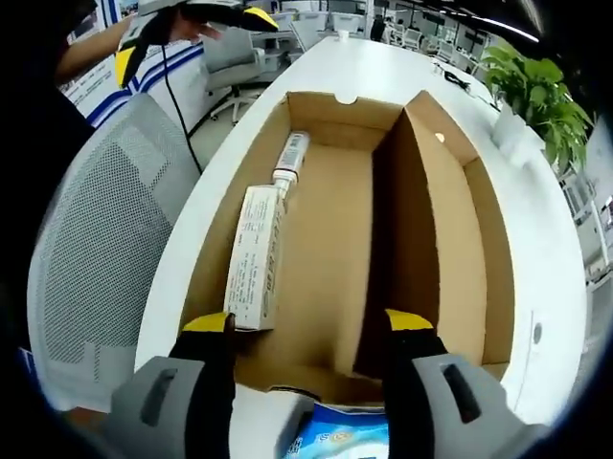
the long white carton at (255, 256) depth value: 144 millimetres
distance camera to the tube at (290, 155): 236 millimetres
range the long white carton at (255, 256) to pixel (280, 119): 169 millimetres
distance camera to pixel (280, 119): 217 millimetres
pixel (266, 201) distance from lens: 166 millimetres
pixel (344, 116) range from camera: 233 millimetres
